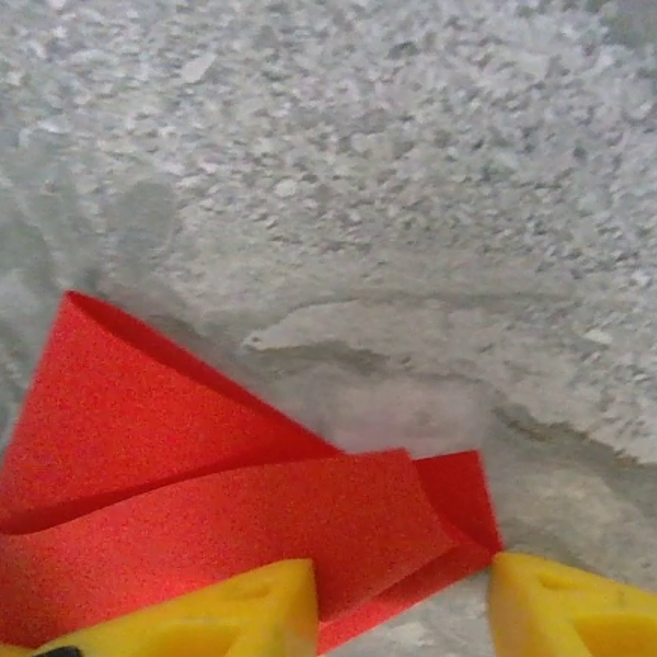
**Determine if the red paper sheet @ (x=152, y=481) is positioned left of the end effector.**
Yes.

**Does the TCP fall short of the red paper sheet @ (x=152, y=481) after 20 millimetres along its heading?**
No.

